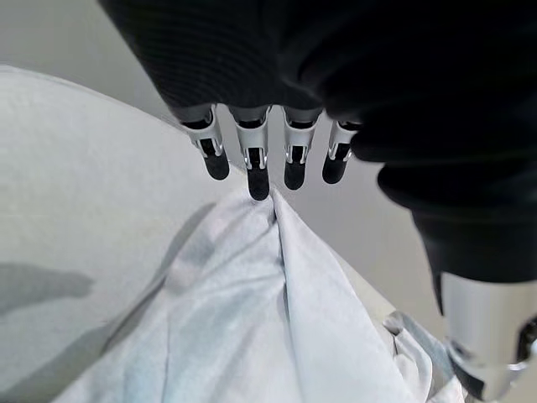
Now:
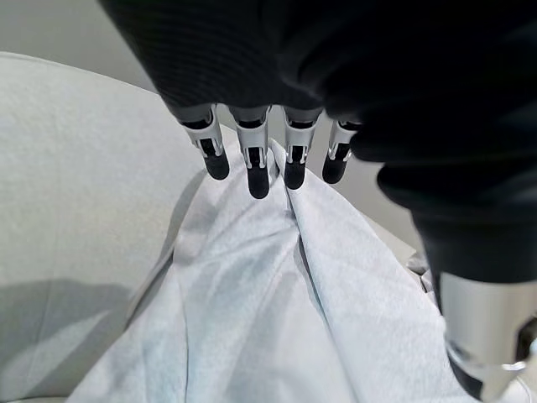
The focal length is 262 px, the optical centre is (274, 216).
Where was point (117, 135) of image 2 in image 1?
[137, 164]
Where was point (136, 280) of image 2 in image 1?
[124, 300]
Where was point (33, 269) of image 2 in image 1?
[32, 276]
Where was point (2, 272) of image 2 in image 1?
[4, 274]
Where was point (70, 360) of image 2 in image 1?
[44, 371]
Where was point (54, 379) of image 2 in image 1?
[24, 387]
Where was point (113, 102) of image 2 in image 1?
[140, 135]
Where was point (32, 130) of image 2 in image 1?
[63, 150]
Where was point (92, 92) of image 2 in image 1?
[123, 125]
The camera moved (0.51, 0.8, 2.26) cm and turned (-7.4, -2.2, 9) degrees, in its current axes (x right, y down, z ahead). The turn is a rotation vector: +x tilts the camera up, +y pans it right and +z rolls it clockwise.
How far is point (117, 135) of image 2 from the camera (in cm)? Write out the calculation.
In image 1: (137, 164)
Lens distortion: small
Corrected for the turn = (137, 164) rotated by (7.4, 2.2, -9) degrees = (137, 151)
Parallax in x = 137 - 117 = 20 px
Pixels from centre = 137 - 274 = -137 px
Depth = (focal length · move right - pixels from centre · move ahead) / parallax = (262 · 0.51 - (-137) · 2.26) / 20 = (133.62 - (-309.62)) / 20 = 443.24 / 20 = 22.2 cm
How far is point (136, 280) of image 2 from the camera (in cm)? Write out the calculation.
In image 1: (124, 300)
Lens distortion: small
Corrected for the turn = (124, 300) rotated by (7.4, 2.2, -9) degrees = (154, 283)
Parallax in x = 154 - 136 = 18 px
Pixels from centre = 154 - 274 = -120 px
Depth = (focal length · move right - pixels from centre · move ahead) / parallax = (262 · 0.51 - (-120) · 2.26) / 18 = (133.62 - (-271.2)) / 18 = 404.82 / 18 = 22.5 cm
